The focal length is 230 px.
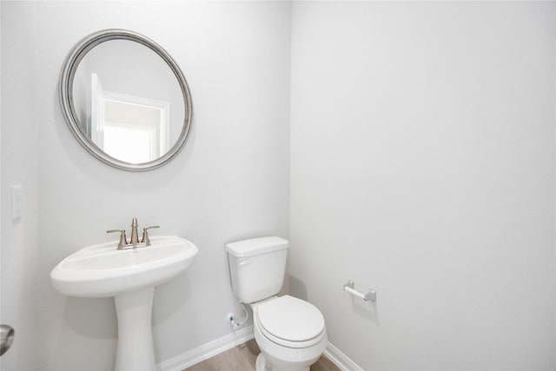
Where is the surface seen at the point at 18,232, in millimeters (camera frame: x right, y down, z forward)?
(-1000, 181, 870)

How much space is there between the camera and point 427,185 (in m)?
1.00

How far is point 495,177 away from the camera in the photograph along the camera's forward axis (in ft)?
2.69

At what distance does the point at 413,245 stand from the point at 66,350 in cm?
174

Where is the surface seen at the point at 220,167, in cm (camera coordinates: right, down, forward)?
(-38, -12, 149)

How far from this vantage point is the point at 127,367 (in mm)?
1072

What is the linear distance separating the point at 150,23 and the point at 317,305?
6.69ft

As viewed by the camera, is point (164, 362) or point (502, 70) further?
point (164, 362)

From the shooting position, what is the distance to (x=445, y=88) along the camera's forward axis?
937 mm

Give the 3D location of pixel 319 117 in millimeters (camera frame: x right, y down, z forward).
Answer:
(282, -463, 1541)

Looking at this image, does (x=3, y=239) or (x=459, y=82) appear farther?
(x=459, y=82)

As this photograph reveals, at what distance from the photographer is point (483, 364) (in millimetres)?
865

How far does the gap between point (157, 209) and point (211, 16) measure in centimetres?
124

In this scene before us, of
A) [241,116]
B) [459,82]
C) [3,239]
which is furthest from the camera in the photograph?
[241,116]

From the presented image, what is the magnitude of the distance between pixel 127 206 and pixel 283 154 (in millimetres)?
1087

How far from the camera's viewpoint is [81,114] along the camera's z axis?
1.10 meters

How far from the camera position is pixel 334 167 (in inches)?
56.8

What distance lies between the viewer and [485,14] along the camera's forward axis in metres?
0.83

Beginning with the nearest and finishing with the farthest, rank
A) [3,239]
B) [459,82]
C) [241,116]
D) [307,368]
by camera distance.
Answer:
[3,239]
[459,82]
[307,368]
[241,116]

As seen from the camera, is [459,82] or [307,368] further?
[307,368]

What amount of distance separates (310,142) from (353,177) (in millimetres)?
445

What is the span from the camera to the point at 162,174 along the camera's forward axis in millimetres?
1302

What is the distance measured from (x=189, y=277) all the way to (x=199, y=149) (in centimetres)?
80
